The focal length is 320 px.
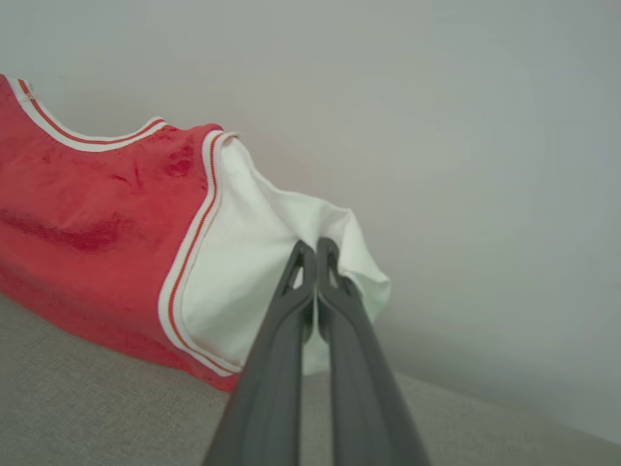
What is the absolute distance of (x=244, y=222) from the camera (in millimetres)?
144

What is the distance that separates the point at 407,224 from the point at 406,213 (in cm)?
1.4

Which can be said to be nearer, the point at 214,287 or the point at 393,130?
the point at 214,287

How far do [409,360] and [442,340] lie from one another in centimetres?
5.6

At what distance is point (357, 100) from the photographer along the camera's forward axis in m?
0.284

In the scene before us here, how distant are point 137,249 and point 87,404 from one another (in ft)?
0.495

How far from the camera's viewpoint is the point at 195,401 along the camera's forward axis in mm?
244

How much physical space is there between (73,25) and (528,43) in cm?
42.5

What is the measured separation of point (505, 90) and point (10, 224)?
37.3cm

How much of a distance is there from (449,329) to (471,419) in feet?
0.513

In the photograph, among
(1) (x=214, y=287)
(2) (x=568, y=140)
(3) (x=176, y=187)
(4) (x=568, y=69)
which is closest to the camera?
(1) (x=214, y=287)

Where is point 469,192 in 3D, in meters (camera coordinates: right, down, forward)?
(0.155, -0.040, 0.306)

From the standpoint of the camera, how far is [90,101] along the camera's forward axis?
0.357m

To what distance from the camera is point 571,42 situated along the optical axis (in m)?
0.224

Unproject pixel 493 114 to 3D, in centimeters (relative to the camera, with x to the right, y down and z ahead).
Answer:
(15.6, -10.1, 26.4)

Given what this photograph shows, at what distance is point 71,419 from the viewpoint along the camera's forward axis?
22.0 cm

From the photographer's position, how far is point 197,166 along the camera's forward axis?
163 millimetres

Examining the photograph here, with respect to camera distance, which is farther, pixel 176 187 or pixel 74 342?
pixel 74 342

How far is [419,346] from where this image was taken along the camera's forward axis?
44.3cm

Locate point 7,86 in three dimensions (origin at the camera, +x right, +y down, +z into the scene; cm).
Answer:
(-22.5, -10.9, 22.2)

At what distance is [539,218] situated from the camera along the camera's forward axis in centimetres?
30.2

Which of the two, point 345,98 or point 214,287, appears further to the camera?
point 345,98

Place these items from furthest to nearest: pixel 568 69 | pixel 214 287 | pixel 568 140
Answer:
pixel 568 140 → pixel 568 69 → pixel 214 287
